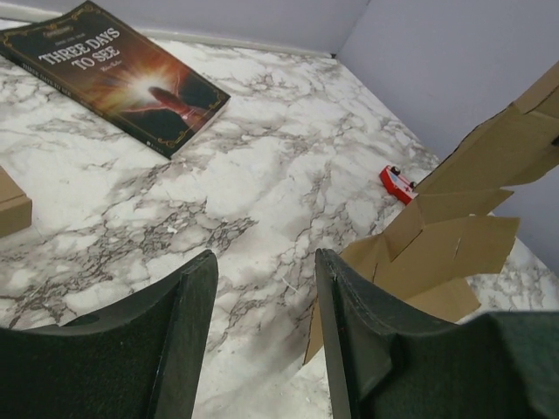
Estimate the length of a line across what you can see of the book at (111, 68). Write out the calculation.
Real span ~ 20.8 cm
Opposite edges: (38, 23), (205, 127)
Apparent span = sqrt((205 - 38)**2 + (127 - 23)**2) = 197 px
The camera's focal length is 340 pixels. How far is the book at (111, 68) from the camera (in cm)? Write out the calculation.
Distance = focal length * real span / apparent span = 340 * 20.8 / 197 = 35.9 cm
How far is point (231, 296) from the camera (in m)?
0.289
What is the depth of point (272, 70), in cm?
61.6
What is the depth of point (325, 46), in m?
0.828
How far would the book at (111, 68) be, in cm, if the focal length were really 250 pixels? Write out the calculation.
Distance = focal length * real span / apparent span = 250 * 20.8 / 197 = 26.4 cm
